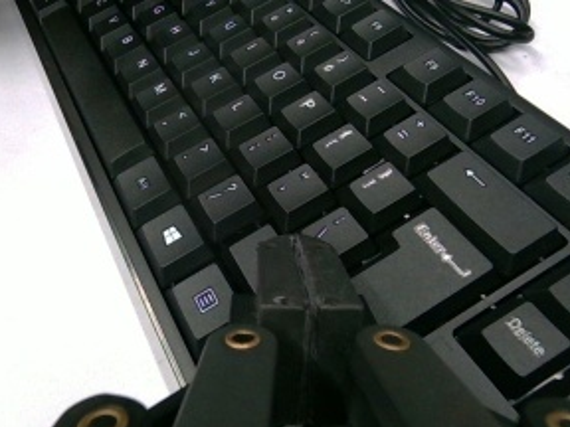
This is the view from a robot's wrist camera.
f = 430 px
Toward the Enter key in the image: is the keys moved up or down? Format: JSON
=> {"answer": "down"}
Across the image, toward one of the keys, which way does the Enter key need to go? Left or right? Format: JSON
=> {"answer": "left"}
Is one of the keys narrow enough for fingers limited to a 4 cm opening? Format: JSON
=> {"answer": true}
